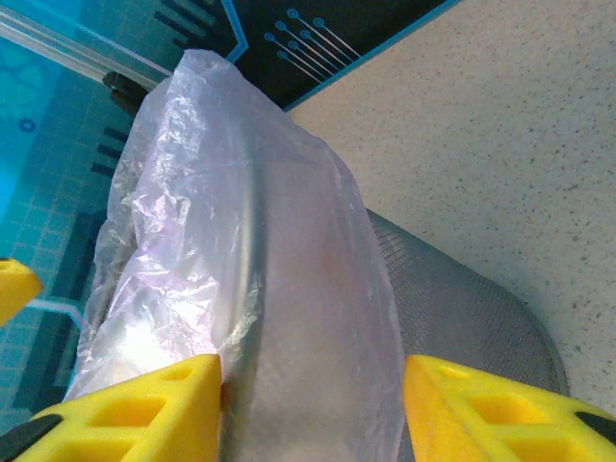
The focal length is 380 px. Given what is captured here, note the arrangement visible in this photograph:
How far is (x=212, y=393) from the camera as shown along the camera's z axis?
81 millimetres

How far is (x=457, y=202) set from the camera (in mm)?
392

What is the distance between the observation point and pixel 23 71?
2.365ft

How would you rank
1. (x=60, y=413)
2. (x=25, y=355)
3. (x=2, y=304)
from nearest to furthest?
1. (x=60, y=413)
2. (x=2, y=304)
3. (x=25, y=355)

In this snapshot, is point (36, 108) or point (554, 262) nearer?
point (554, 262)

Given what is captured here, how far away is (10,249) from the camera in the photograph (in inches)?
26.98

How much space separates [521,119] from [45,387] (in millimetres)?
878

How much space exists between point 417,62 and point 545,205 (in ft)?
0.95

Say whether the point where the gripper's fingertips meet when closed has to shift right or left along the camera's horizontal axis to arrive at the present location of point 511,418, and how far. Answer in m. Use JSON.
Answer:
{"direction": "right", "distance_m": 0.037}

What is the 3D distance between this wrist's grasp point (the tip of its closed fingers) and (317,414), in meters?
0.02

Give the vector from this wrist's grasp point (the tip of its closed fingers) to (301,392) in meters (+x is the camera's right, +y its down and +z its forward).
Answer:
(-0.003, 0.008, 0.008)

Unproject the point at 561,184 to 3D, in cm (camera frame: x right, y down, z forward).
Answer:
(21.2, -4.3, 31.4)

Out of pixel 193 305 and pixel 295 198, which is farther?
pixel 295 198

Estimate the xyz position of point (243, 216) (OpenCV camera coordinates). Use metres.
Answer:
(-0.019, -0.005, 0.109)

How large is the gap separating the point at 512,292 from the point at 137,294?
31.2 centimetres

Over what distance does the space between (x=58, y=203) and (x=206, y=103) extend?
29.94 inches

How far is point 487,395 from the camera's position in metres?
0.07

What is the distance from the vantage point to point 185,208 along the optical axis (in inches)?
4.34

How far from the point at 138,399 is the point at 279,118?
11.4 centimetres

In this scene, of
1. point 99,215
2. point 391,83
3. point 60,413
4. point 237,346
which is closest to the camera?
point 60,413

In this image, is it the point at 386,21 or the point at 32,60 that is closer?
the point at 386,21

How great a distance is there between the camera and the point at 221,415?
0.09 meters

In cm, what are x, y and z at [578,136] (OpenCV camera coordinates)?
(22.7, -8.3, 31.4)

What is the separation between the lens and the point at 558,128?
13.00 inches

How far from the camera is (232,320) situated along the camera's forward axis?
95 mm

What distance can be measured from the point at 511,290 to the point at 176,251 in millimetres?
306

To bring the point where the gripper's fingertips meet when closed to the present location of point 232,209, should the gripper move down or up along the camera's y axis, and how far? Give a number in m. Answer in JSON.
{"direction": "up", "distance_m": 0.042}
